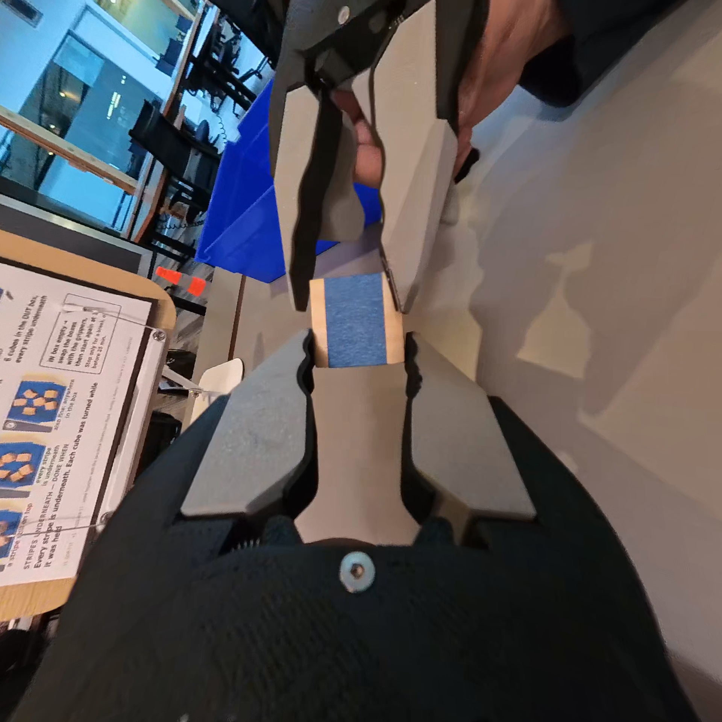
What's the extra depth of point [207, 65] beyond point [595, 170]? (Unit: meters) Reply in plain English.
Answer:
Point [207, 65] is farther from the camera than point [595, 170] by 3.270 meters.
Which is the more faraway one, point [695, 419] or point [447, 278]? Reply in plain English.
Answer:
From the camera's viewpoint, the farther of point [695, 419] and point [447, 278] is point [447, 278].
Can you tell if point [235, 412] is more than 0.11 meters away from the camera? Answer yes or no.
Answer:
No.
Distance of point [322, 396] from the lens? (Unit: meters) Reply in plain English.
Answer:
In camera coordinates, point [322, 396] has a depth of 0.312 meters.
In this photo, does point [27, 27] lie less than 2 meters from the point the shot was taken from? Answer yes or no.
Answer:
No.
